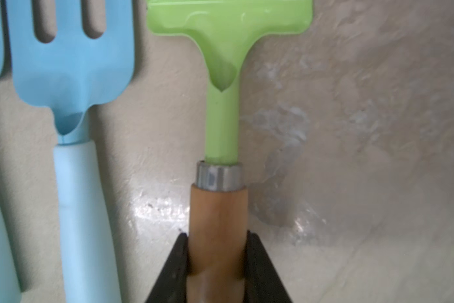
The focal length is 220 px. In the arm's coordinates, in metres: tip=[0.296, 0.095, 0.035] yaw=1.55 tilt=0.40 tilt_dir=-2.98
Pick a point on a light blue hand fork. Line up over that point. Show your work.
Light blue hand fork: pixel (74, 72)
Where the gripper would land: (219, 252)
Gap right in the picture: about -0.075 m
Gap up in the picture: about 0.073 m
Picture right, in the arm's axes = (cos(yaw), sin(yaw)) = (cos(1.55), sin(1.55)) = (0.021, 1.000)
Picture up, in the arm's axes = (-sin(yaw), cos(yaw)) = (-1.000, 0.021)
Move = gap right * picture right + gap up * picture up = -0.075 * (0.021, 1.000) + 0.073 * (-1.000, 0.021) = (-0.075, -0.073) m
Target = tip + move = (0.296, 0.095) + (-0.075, -0.073) = (0.221, 0.022) m
Length of the move = sqrt((-0.075)^2 + (-0.073)^2) = 0.105 m
Lined up before moving (within 0.02 m)? 0.105 >= 0.02, so no
